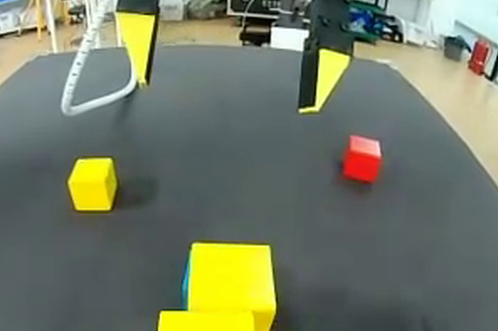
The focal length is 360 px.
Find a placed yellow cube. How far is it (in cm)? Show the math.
Pixel: (229, 273)
Edge pixels: (187, 290), (274, 294)
Size in the image = √((274 − 187)² + (294 − 290)²) = 87 px
Real size ≈ 3.0 cm
Depth = focal length × real size ÷ size in the image = 360 × 3.0 ÷ 87 = 12.4 cm
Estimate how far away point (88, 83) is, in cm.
45.1
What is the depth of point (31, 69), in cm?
50.7
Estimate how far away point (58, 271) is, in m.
0.228
